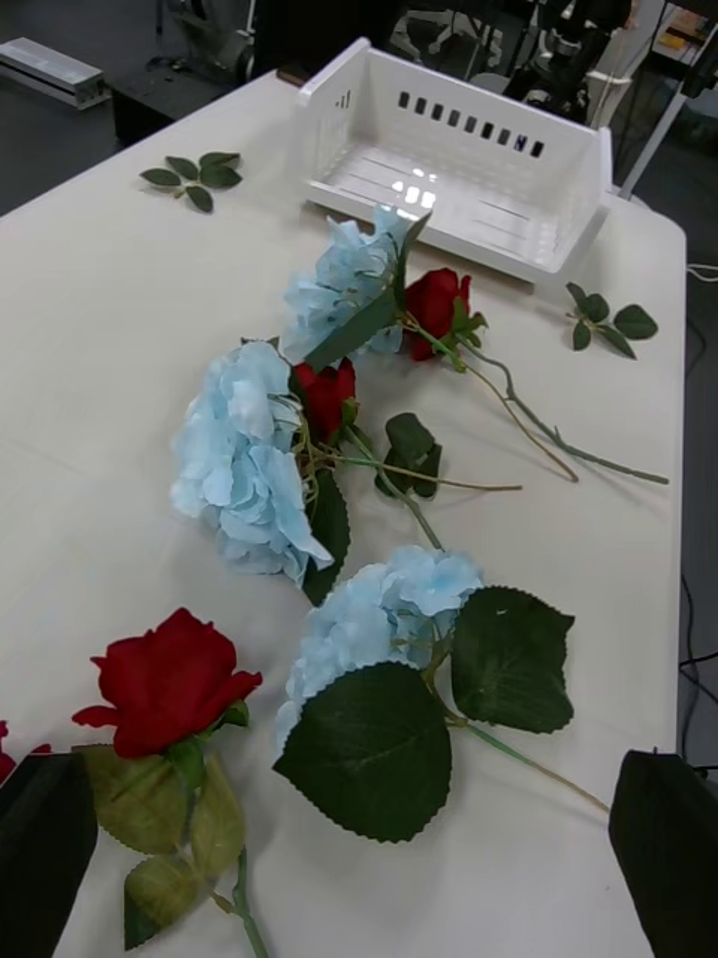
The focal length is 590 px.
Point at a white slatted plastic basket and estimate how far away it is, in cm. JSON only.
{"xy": [458, 156], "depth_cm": 85.1}
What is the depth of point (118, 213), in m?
0.640
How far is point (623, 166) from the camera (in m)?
2.869
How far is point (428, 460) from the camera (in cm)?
48.7
